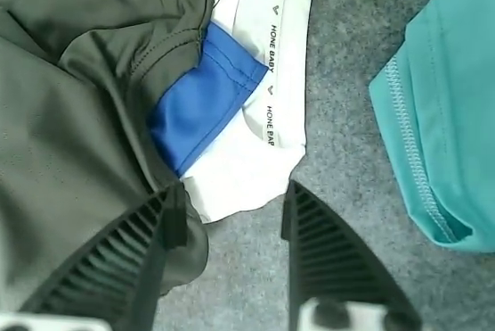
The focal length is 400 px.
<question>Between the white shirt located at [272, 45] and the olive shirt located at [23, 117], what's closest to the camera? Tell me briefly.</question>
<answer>It's the olive shirt.</answer>
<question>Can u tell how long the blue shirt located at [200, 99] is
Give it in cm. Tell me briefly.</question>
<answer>I'd guess 8.0 cm.</answer>
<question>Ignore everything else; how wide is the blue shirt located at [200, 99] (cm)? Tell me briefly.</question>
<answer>roughly 4.2 cm</answer>
